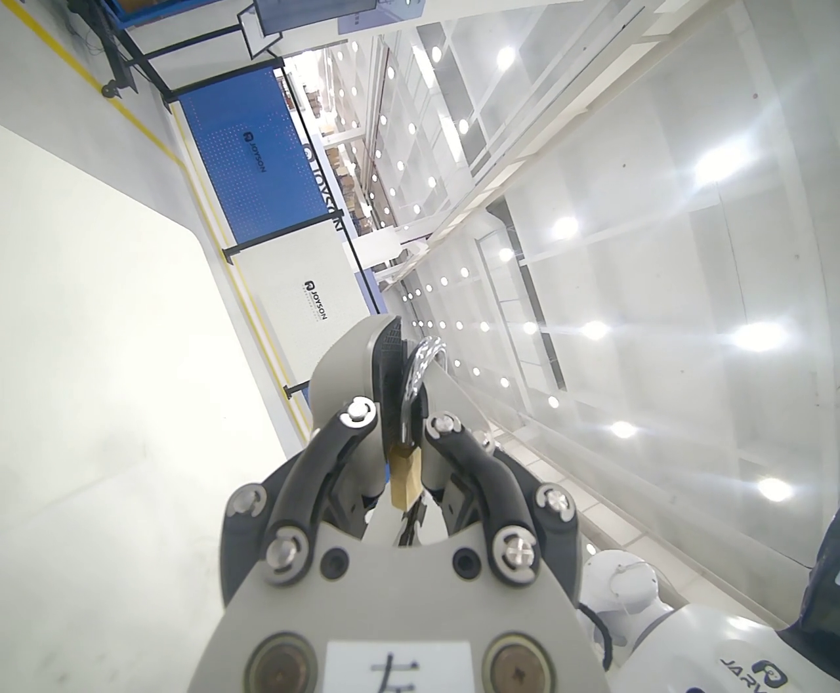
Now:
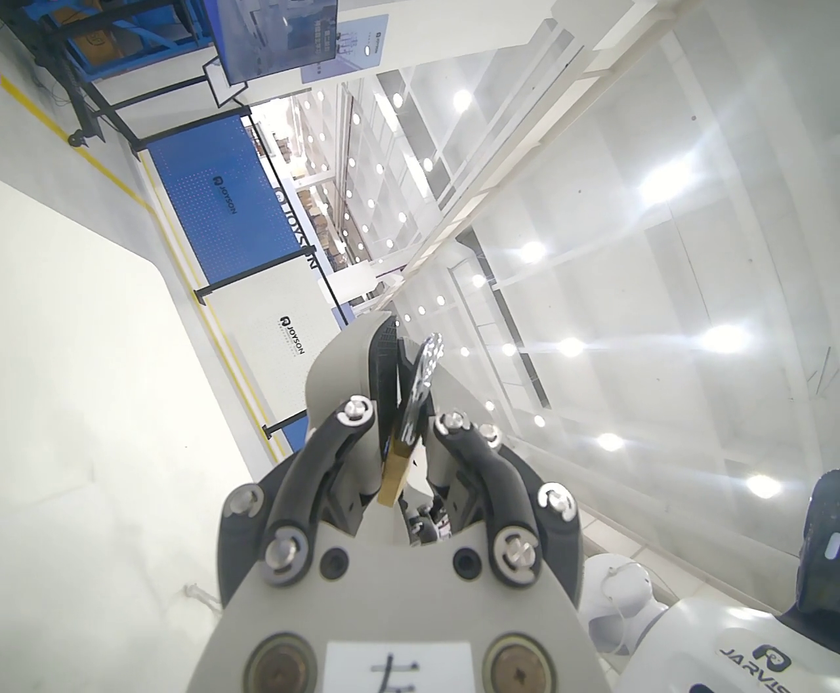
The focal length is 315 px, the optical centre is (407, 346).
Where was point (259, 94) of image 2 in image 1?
[293, 45]
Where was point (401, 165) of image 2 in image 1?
[435, 125]
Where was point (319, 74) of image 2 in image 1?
[356, 25]
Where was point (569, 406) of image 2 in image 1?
[585, 390]
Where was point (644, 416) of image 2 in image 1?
[662, 407]
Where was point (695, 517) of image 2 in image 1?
[700, 511]
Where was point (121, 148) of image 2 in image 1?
[152, 99]
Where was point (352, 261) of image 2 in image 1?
[377, 226]
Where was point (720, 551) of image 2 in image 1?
[720, 547]
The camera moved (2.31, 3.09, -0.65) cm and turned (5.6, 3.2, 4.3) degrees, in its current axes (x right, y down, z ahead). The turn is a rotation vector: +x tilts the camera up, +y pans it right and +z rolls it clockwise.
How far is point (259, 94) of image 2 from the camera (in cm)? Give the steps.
In image 1: (293, 45)
Lens distortion: too large to triangulate
Estimated depth: about 270.9 cm
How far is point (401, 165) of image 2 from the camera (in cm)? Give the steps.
In image 1: (435, 125)
Lens distortion: small
Corrected for the turn = (435, 125) rotated by (-5.6, -3.2, -4.3) degrees = (402, 168)
Shift in y = 168 - 165 = 3 px, too small to triangulate
Estimated depth: about 864.9 cm
